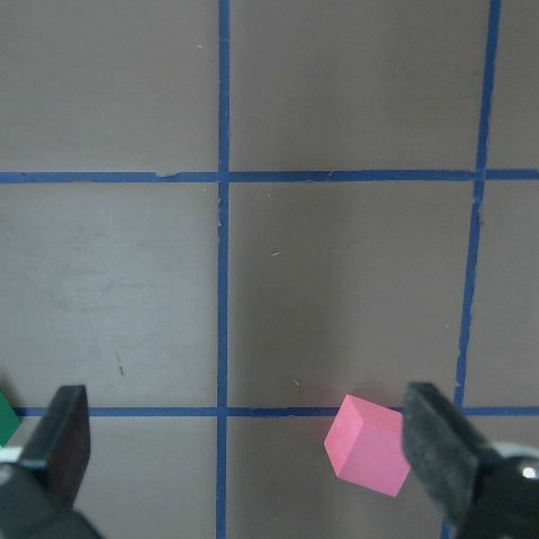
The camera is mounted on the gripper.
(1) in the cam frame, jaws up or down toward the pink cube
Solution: down
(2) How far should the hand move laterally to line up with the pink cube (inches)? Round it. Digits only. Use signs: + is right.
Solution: +5
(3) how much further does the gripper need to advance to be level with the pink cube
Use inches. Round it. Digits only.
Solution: 11
